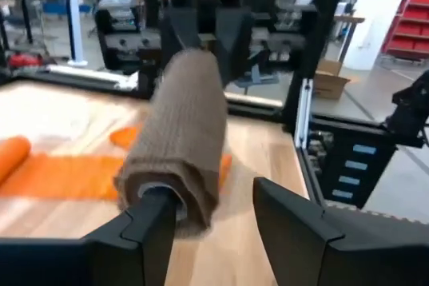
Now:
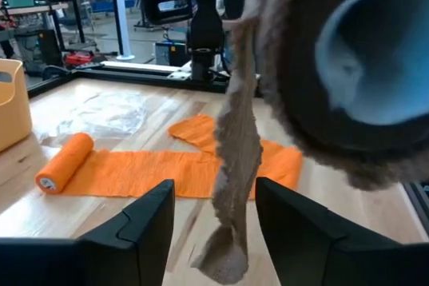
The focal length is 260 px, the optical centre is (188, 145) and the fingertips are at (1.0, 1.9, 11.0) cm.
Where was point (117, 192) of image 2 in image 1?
[52, 194]
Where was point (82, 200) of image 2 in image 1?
[15, 201]
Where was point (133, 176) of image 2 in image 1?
[70, 179]
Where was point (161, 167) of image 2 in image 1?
[100, 171]
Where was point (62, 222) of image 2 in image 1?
out of view
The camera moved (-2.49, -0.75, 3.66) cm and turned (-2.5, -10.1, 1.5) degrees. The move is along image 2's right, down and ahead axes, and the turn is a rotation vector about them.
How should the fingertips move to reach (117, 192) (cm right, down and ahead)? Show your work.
In image 1: (52, 194)
Lens distortion: small
With the camera's turn undone = (52, 194) rotated by (2.5, 10.1, -1.5) degrees = (108, 182)
Shift in y = 182 - 192 = -10 px
Pixels from centre = 182 - 145 = 37 px
Depth = (focal length * move down - pixels from centre * move ahead) / shift = (260 * (-0.75) - 37 * 3.66) / (-10) = (-195 - 135.42) / (-10) = -330.42 / (-10) = 33.0 cm
Right of the camera ≈ -9.1 cm
Down from the camera ≈ 6.1 cm
From the fingertips = (right, down, depth) - fingertips = (-9.1, 6.1, 33.0) - (1.0, 1.9, 11.0) = (-10.1, 4.2, 22.0) cm
Between the fingers? no
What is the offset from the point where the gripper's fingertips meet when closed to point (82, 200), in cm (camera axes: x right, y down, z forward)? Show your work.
In image 1: (15, 201)
Lens distortion: small, but the point shifts too little to triangulate reliably
Depth by eye ≈ 32.0 cm
Right of the camera = (x - centre x) * depth / focal length = (82 - 188) * 32.0 / 260 = -13.0 cm
Down from the camera = (y - centre y) * depth / focal length = (200 - 145) * 32.0 / 260 = 6.8 cm
From the fingertips = (right, down, depth) - fingertips = (-13.0, 6.8, 32.0) - (1.0, 1.9, 11.0) = (-14.0, 4.9, 21.0) cm
Between the fingers? no
